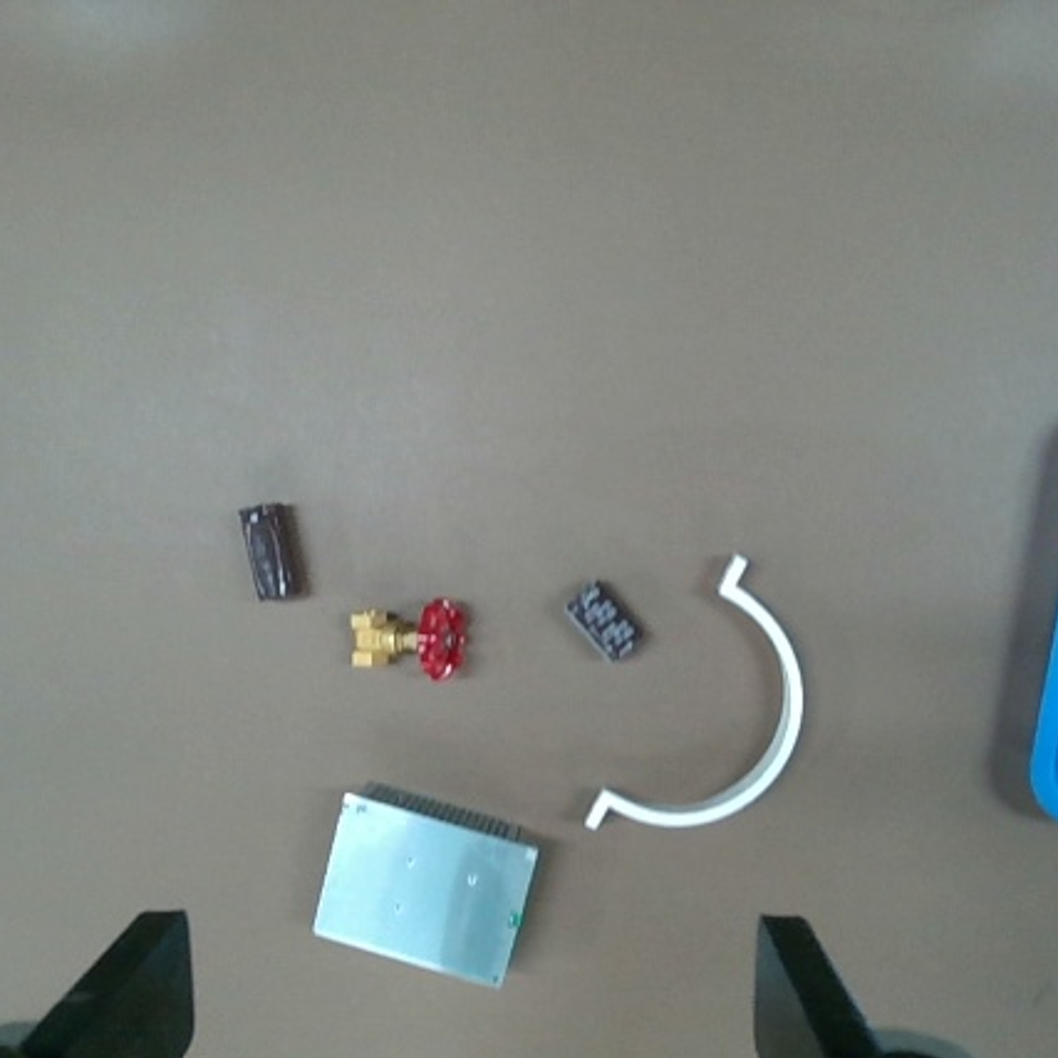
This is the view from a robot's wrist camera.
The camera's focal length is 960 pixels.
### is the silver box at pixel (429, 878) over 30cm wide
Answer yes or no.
No

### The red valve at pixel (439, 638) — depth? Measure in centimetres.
Roughly 60.0cm

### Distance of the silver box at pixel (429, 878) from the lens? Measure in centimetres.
Roughly 61.8cm

